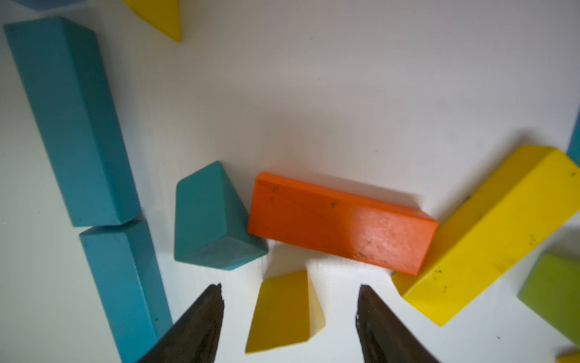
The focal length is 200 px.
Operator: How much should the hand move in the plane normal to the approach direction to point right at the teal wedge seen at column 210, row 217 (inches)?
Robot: 1.4 in left / 1.3 in up.
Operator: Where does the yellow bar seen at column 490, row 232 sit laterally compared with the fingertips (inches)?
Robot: 3.6 in right.
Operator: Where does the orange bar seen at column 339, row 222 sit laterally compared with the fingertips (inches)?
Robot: 0.9 in right.
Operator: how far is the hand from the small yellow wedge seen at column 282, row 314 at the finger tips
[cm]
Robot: Approximately 0.8 cm.
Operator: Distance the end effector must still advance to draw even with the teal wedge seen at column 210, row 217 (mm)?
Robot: Approximately 14 mm.
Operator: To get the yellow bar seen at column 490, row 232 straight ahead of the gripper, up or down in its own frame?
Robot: Up.
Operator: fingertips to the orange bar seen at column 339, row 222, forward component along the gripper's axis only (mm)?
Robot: Approximately 16 mm.
